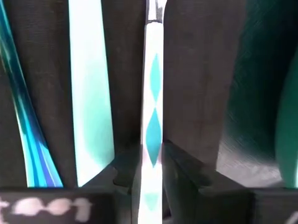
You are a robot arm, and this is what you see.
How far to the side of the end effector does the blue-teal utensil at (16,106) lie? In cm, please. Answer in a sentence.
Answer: Centering the tool tip on the blue-teal utensil at (16,106) calls for a sideways translation of 6.0 cm left.
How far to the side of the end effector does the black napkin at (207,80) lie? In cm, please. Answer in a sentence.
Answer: Centering the tool tip on the black napkin at (207,80) calls for a sideways translation of 3.1 cm right.
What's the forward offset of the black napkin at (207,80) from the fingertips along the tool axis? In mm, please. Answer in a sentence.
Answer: The forward distance from the fingertips along the tool axis to the black napkin at (207,80) is 16 mm.
